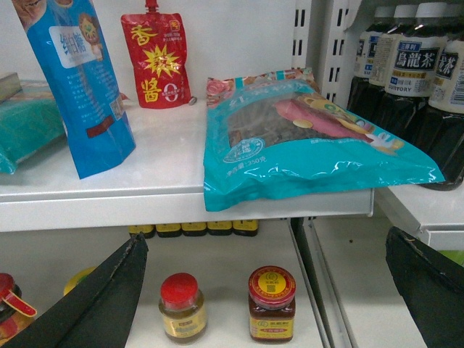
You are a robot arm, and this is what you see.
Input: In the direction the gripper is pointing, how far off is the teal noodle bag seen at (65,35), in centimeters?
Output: 21.4 cm
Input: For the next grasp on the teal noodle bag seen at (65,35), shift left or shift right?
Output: left
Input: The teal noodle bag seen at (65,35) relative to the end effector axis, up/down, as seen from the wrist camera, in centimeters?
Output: 5.1 cm up
